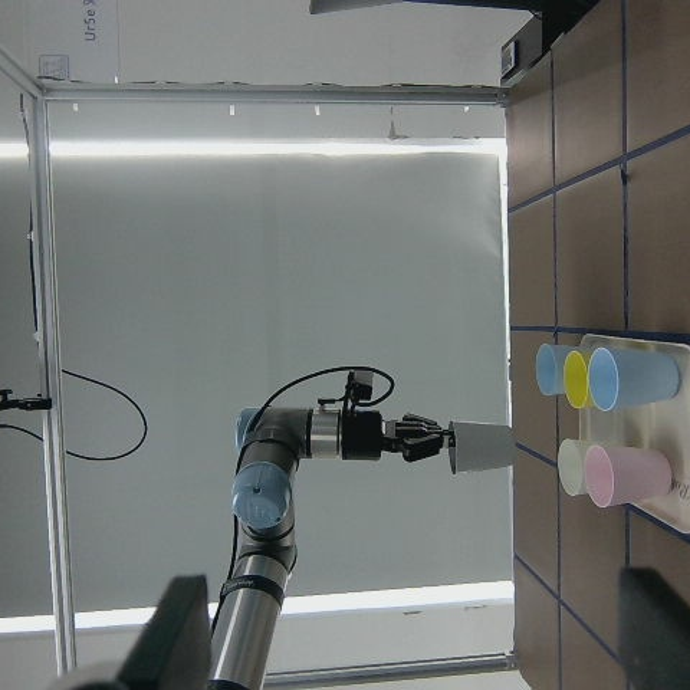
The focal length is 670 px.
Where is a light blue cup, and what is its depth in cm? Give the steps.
Position in the image: (626, 377)
Edges: (633, 350), (633, 406)
Span in the image = 406 - 350 = 56 px
True span ≈ 6.7 cm
Depth = focal length · true span / span in the image = 670 · 6.7 / 56 = 80.2 cm
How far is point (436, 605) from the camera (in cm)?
260.5
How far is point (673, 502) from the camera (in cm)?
80.8
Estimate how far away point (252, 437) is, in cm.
91.3
